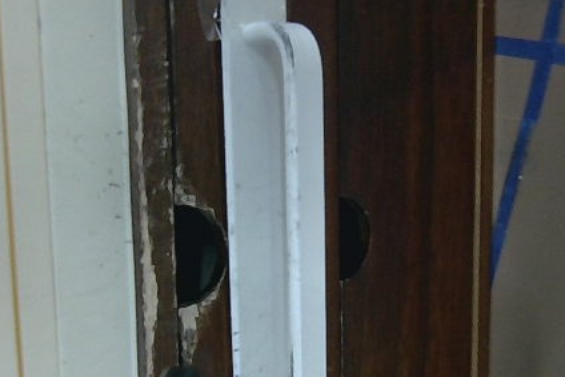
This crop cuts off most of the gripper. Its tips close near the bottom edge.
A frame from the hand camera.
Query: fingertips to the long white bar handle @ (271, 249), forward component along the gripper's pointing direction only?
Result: 0.093 m
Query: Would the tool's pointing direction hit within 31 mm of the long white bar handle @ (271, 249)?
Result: no
